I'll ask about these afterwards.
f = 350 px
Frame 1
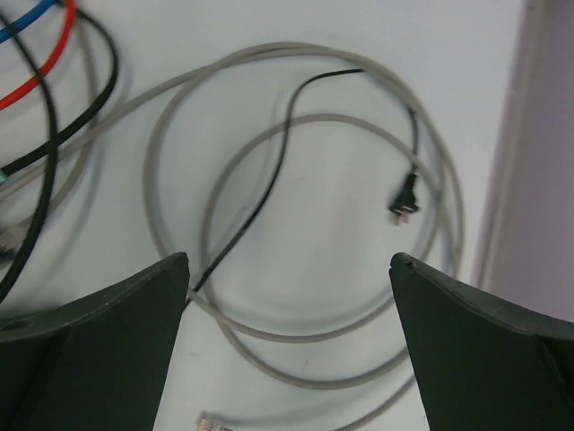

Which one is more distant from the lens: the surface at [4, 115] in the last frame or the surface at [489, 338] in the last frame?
the surface at [4, 115] in the last frame

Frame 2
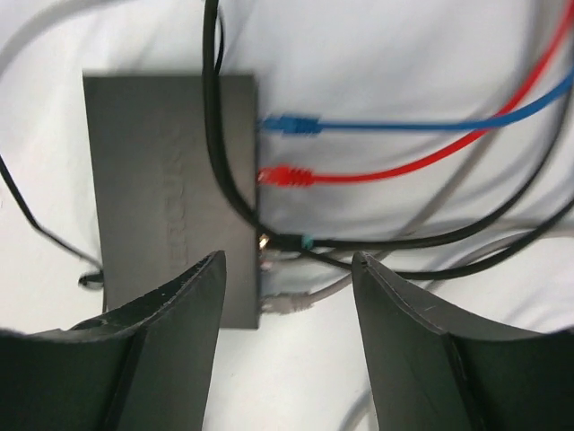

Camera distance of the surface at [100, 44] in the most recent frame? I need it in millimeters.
Approximately 223 millimetres.

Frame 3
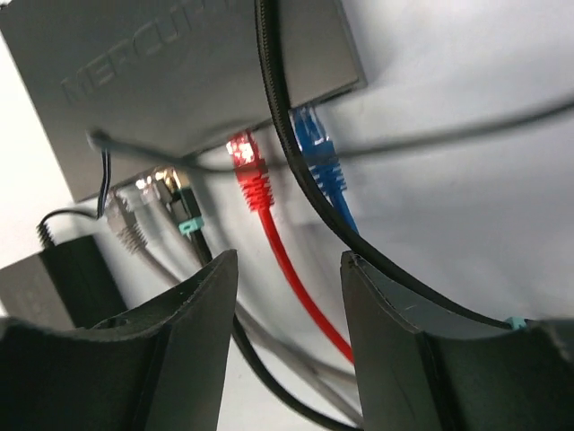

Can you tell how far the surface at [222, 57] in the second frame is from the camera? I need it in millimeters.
The depth is 223 millimetres.

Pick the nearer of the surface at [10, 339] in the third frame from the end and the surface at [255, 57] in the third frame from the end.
The surface at [10, 339] in the third frame from the end is nearer the lens.

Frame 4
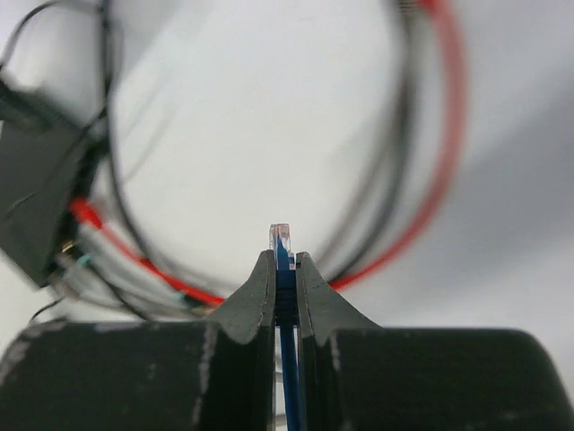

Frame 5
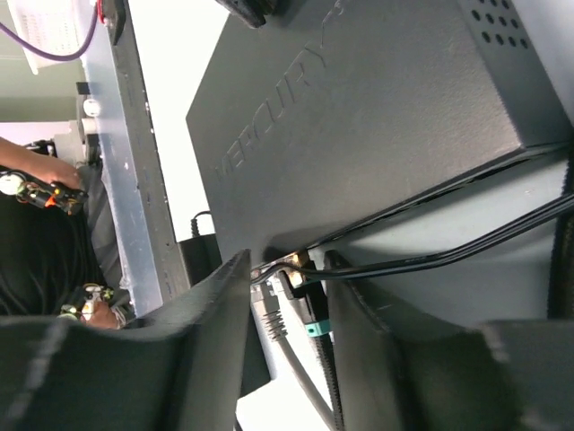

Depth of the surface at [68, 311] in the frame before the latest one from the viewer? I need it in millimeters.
The surface at [68, 311] in the frame before the latest one sits about 354 millimetres away.

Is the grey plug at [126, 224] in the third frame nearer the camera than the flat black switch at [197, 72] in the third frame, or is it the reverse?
That's the flat black switch.

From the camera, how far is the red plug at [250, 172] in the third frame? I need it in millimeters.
About 160 millimetres from the camera.

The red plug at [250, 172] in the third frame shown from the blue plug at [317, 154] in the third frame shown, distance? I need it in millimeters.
That's roughly 33 millimetres.

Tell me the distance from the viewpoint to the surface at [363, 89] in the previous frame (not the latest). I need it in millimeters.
I'd say 213 millimetres.

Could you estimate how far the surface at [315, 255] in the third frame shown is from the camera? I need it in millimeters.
That's 177 millimetres.

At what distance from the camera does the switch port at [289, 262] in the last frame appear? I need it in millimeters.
The camera is 138 millimetres from the switch port at [289, 262] in the last frame.

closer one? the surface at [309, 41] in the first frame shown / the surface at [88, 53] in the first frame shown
The closer one is the surface at [88, 53] in the first frame shown.

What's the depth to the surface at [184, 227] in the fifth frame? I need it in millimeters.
That's 346 millimetres.

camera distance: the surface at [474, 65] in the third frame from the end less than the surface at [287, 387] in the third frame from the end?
yes

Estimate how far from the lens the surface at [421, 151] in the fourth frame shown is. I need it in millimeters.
Close to 205 millimetres.

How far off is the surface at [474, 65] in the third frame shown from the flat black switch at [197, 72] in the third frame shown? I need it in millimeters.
roughly 112 millimetres

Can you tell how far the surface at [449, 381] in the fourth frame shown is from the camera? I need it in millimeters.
The camera is 31 millimetres from the surface at [449, 381] in the fourth frame shown.

